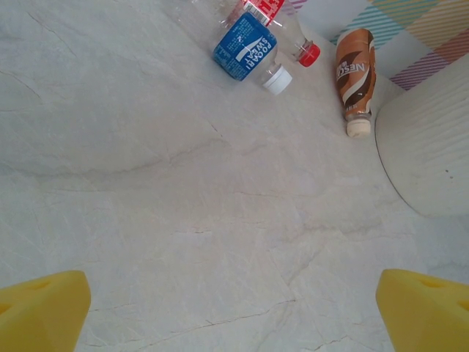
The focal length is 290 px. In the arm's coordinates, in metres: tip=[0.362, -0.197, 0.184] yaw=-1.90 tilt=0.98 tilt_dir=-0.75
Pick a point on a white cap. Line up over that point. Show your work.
White cap: at (281, 80)
Spot straight below the gripper: (120, 294)
Gap right in the picture ≈ 0.134 m
Gap up in the picture ≈ 0.229 m
Picture right, in the arm's axes = (cos(yaw), sin(yaw)) = (cos(-1.90), sin(-1.90)) = (-0.323, -0.946)
Picture up, in the arm's axes = (-sin(yaw), cos(yaw)) = (0.946, -0.323)
Move = gap right × picture right + gap up × picture up = 0.134 × (-0.323, -0.946) + 0.229 × (0.946, -0.323) = (0.173, -0.201) m
Goal = tip + move = (0.362, -0.197) + (0.173, -0.201) = (0.535, -0.398) m
Distance to move = √(0.173² + (-0.201)²) = 0.265 m
Lined up before the move (within 0.02 m)? 0.265 ≥ 0.02, so no
